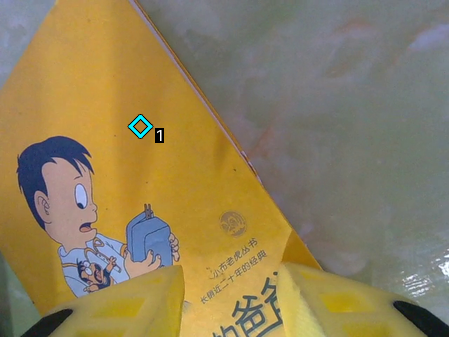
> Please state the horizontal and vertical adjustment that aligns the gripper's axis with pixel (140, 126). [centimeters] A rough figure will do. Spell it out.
Left: four centimetres and up: four centimetres
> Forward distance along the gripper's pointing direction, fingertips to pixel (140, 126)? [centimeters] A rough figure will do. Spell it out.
Four centimetres
